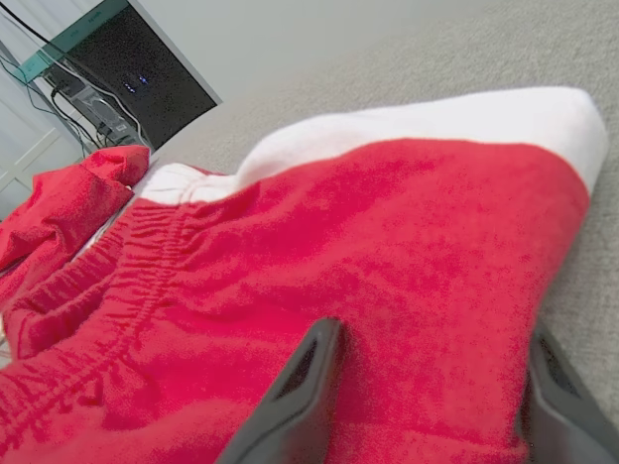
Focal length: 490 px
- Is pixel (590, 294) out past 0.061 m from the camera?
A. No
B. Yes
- B. Yes
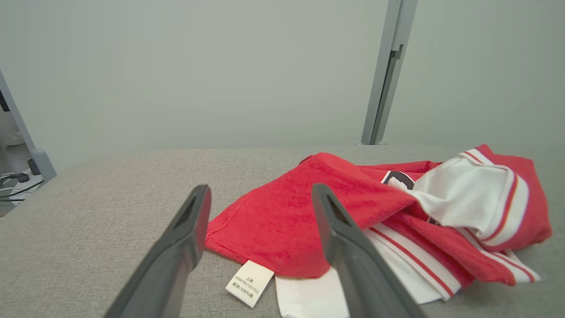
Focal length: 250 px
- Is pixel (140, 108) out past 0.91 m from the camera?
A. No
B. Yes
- A. No
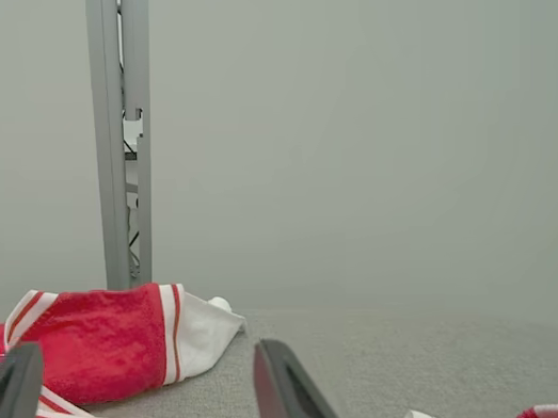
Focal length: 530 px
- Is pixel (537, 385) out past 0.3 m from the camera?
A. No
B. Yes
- B. Yes
